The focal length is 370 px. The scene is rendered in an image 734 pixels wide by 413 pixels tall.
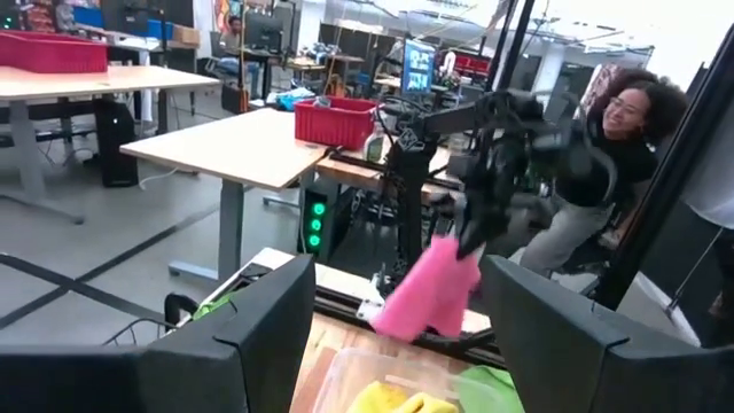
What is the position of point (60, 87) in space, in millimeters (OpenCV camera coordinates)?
(-1941, -767, 2303)

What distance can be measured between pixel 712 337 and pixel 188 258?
3.696 m

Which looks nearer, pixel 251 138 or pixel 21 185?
pixel 251 138

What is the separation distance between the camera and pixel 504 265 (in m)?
0.096

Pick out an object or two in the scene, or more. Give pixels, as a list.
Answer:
- person [608,150]

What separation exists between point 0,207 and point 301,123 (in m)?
2.268

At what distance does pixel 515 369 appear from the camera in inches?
3.43

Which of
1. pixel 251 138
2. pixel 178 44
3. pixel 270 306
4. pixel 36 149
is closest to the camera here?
pixel 270 306

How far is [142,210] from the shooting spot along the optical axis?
9.521ft

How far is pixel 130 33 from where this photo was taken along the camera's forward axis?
4154 millimetres

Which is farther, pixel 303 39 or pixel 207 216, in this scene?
pixel 303 39

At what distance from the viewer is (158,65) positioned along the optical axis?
424.4 cm

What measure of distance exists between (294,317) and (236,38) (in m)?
5.975

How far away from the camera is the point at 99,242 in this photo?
242.6cm

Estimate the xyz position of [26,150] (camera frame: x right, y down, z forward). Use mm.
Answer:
(-2378, -410, 2550)

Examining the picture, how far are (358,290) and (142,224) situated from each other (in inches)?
95.92

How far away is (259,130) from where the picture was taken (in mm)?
2301

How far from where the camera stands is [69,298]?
1.928 metres
